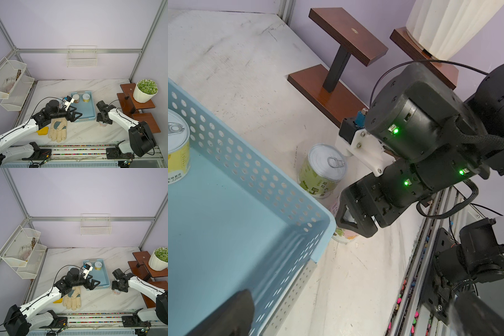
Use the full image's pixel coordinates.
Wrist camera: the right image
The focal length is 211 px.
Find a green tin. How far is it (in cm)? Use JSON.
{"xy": [323, 171], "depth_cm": 35.5}
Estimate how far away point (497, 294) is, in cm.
51.9
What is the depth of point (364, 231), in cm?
27.4
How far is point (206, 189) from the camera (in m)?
0.301
